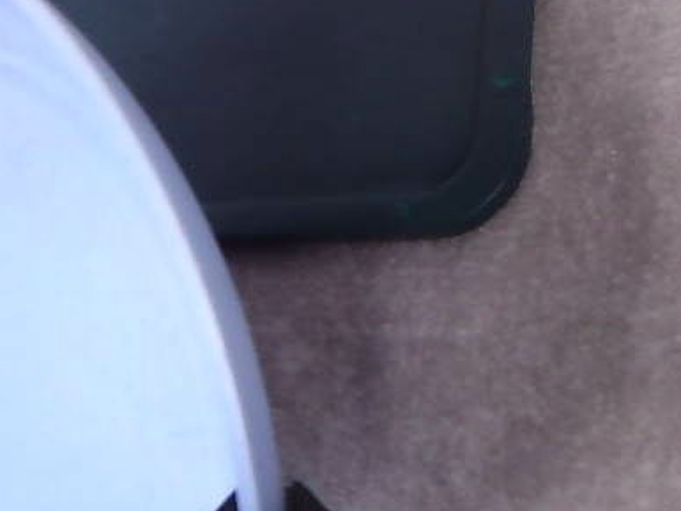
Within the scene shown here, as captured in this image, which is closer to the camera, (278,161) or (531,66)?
(531,66)

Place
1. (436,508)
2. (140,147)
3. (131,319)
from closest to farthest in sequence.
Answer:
(140,147), (131,319), (436,508)

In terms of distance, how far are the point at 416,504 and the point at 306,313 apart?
6.3 cm

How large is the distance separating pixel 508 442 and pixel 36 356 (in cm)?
11.6

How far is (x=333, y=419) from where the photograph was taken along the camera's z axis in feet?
0.732

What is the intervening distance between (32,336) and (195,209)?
7.6 centimetres

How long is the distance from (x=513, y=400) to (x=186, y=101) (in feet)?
0.475

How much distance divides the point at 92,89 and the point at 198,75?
0.179 meters

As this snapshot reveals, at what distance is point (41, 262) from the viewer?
0.487ft

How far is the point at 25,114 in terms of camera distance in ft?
0.463

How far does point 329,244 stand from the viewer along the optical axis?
237 mm

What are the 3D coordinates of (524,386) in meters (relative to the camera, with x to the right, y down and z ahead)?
(0.046, 0.033, 0.203)

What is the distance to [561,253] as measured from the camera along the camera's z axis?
0.208 meters

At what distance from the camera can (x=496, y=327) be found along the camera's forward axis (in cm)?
21.0

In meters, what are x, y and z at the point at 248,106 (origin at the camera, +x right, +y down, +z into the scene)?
(-0.029, -0.047, 0.257)

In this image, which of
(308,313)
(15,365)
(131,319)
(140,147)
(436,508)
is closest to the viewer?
(140,147)

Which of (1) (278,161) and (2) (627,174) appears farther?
(1) (278,161)

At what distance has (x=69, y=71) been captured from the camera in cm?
9.8

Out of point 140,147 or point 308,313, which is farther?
point 308,313

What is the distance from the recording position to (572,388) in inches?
7.82

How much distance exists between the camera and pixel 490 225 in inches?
8.56

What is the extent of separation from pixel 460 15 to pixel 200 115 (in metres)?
0.088

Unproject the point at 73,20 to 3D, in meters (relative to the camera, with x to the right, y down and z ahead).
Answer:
(-0.100, -0.088, 0.300)
